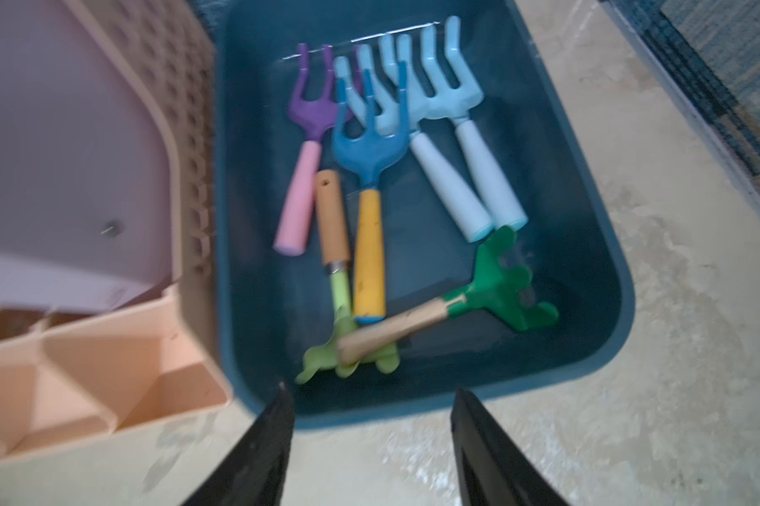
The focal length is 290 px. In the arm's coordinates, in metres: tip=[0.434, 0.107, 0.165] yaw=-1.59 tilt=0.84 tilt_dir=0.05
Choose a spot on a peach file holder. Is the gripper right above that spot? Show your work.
Peach file holder: at (70, 383)
Spot straight below the gripper: (386, 396)
Gap right in the image ≈ -0.191 m
Gap up in the image ≈ 0.004 m
Image right, in the arm's axes = (cos(yaw), sin(yaw)) = (cos(-1.59), sin(-1.59)) = (-0.019, -1.000)
Image up, in the arm's axes = (-sin(yaw), cos(yaw)) = (1.000, -0.019)
Move = gap right × image right + gap up × image up = -0.191 × (-0.019, -1.000) + 0.004 × (1.000, -0.019) = (0.008, 0.191) m
New position = tip + move = (0.434, 0.107) + (0.008, 0.191) = (0.442, 0.298) m
Length of the move = √(0.008² + 0.191²) = 0.191 m
Lined up (within 0.02 m)? 0.191 ≥ 0.02, so no
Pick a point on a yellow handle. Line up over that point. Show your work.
Yellow handle: at (368, 263)
Spot straight below the gripper: (386, 396)
Gap right in the image ≈ -0.015 m
Gap up in the image ≈ 0.087 m
Image right, in the arm's axes = (cos(yaw), sin(yaw)) = (cos(-1.59), sin(-1.59)) = (-0.019, -1.000)
Image up, in the arm's axes = (-sin(yaw), cos(yaw)) = (1.000, -0.019)
Move = gap right × image right + gap up × image up = -0.015 × (-0.019, -1.000) + 0.087 × (1.000, -0.019) = (0.087, 0.013) m
New position = tip + move = (0.434, 0.107) + (0.087, 0.013) = (0.521, 0.120) m
Length of the move = √(0.087² + 0.013²) = 0.088 m
Lined up already (within 0.02 m)? 0.088 ≥ 0.02, so no
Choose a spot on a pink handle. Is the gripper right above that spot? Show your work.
Pink handle: at (298, 205)
Spot straight below the gripper: (386, 396)
Gap right in the image ≈ -0.078 m
Gap up in the image ≈ 0.139 m
Image right, in the arm's axes = (cos(yaw), sin(yaw)) = (cos(-1.59), sin(-1.59)) = (-0.019, -1.000)
Image up, in the arm's axes = (-sin(yaw), cos(yaw)) = (1.000, -0.019)
Move = gap right × image right + gap up × image up = -0.078 × (-0.019, -1.000) + 0.139 × (1.000, -0.019) = (0.140, 0.075) m
New position = tip + move = (0.434, 0.107) + (0.140, 0.075) = (0.574, 0.182) m
Length of the move = √(0.140² + 0.075²) = 0.159 m
Lined up (within 0.02 m)? 0.159 ≥ 0.02, so no
